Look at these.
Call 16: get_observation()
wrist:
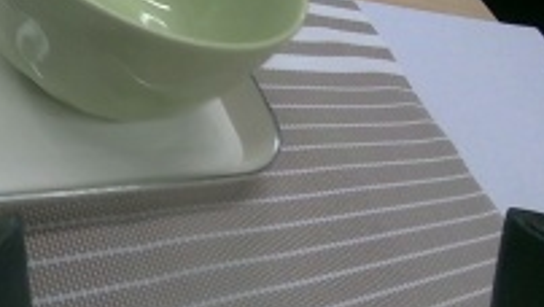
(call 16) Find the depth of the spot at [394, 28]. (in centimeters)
~41.9 centimeters

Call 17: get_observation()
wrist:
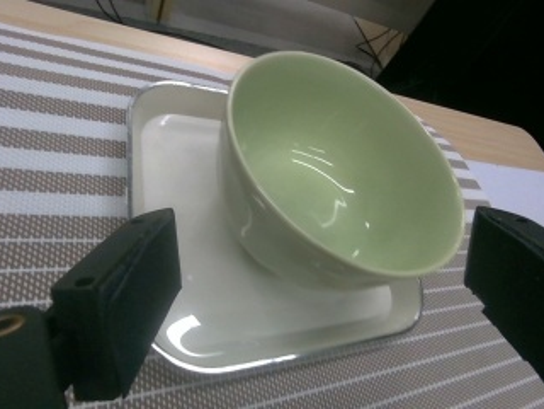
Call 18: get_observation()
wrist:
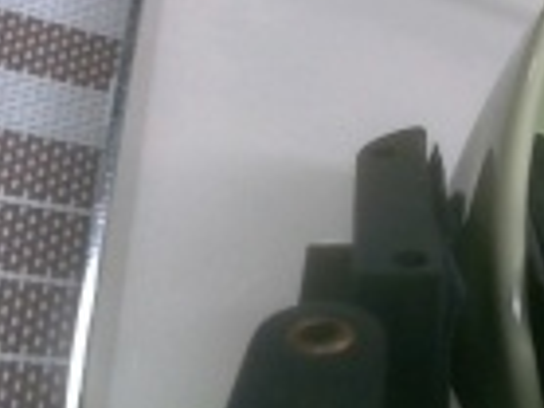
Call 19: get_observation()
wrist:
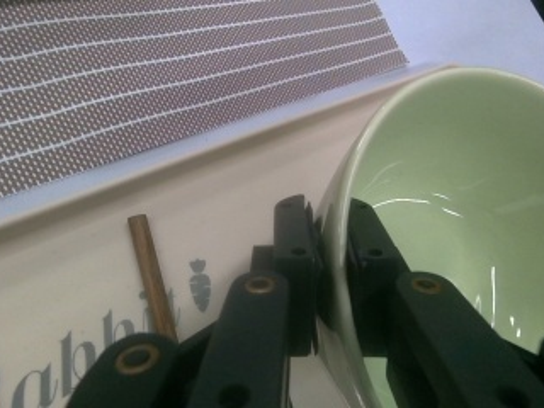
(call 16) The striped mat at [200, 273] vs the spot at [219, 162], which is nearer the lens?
The striped mat at [200, 273]

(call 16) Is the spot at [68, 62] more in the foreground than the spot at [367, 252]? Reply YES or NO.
YES

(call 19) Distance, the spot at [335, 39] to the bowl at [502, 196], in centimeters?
~13.8 centimeters

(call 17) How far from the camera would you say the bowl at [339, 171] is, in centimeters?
~22.1 centimeters

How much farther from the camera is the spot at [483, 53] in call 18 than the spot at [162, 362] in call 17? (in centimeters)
5.6 centimeters

